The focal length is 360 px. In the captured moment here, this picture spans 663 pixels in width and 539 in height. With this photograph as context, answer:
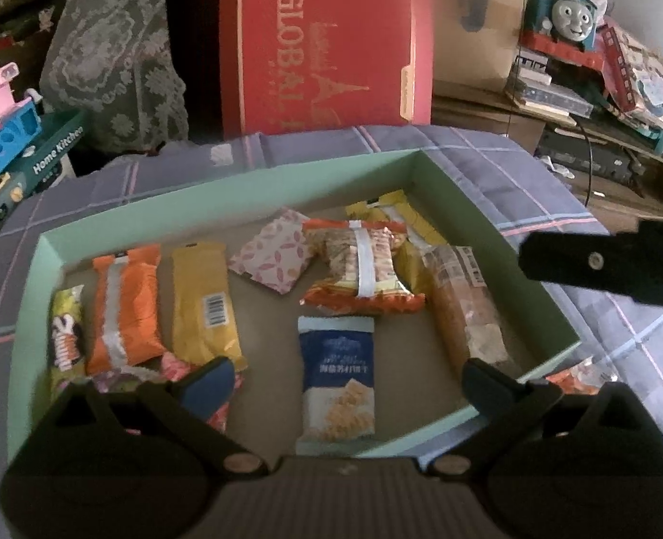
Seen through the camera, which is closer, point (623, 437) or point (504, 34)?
point (623, 437)

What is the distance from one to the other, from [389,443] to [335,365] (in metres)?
0.08

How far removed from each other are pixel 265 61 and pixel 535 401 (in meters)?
0.56

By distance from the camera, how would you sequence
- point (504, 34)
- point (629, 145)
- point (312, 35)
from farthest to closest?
1. point (629, 145)
2. point (504, 34)
3. point (312, 35)

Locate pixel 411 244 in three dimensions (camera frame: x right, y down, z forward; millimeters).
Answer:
(67, -21, 292)

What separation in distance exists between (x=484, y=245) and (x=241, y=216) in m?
0.22

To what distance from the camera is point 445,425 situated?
17.6 cm

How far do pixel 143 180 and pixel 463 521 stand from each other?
456 mm

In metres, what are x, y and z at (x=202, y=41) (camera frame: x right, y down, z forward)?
(-0.279, -0.484, 0.610)

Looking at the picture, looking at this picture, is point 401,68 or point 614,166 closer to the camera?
point 401,68

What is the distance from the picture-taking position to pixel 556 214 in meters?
0.38

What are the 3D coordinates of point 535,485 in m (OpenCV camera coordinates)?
(0.035, 0.038, 0.046)

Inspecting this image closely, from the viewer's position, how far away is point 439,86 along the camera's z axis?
607 millimetres

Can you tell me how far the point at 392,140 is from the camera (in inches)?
18.24

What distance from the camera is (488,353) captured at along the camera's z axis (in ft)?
0.72

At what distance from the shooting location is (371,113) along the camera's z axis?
532mm

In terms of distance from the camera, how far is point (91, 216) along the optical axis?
0.849 feet

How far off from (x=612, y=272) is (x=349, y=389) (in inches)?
6.71

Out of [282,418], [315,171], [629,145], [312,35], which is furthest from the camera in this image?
[629,145]

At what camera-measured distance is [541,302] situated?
23.0 centimetres

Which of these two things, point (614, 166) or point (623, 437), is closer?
point (623, 437)

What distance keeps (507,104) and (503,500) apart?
735mm

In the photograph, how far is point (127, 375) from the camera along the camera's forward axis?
0.680 feet
